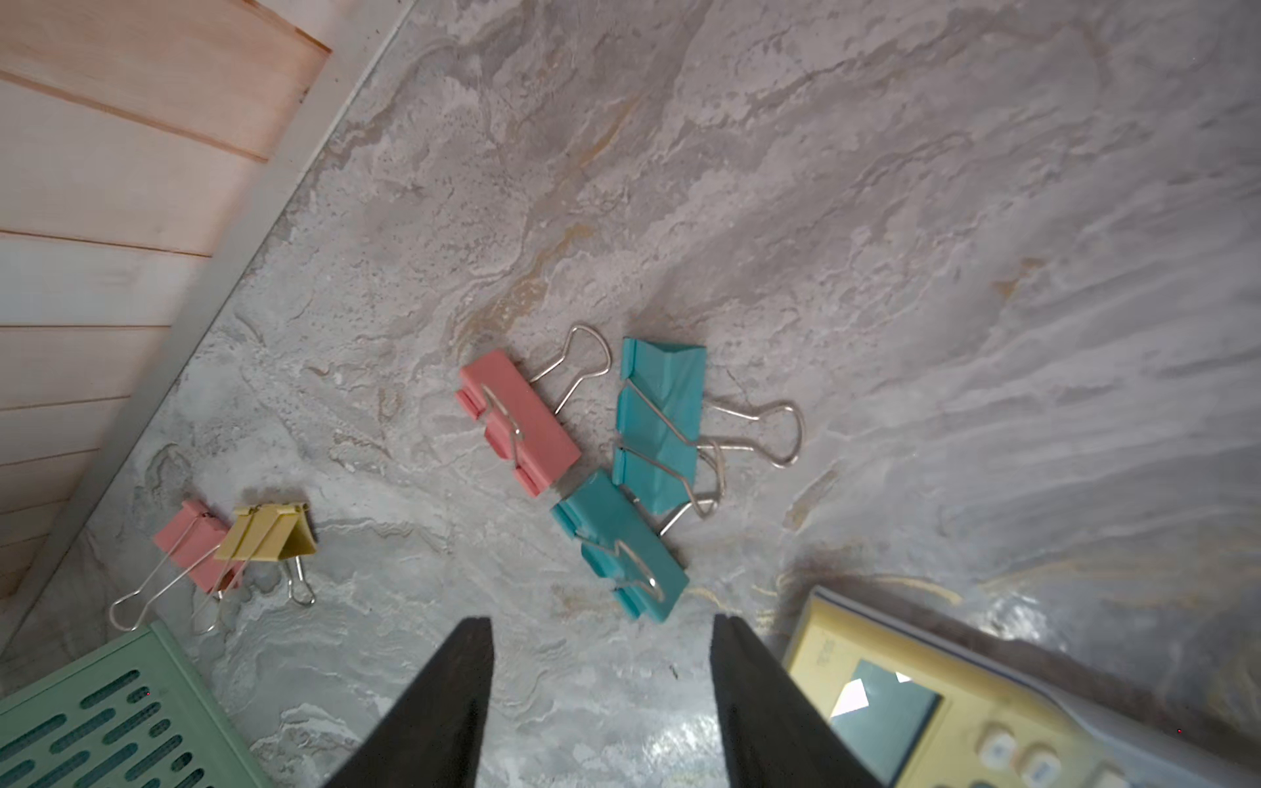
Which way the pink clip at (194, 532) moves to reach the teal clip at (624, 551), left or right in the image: right.
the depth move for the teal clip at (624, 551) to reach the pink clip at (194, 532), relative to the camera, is farther
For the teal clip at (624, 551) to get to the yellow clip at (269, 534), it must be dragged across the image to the left.
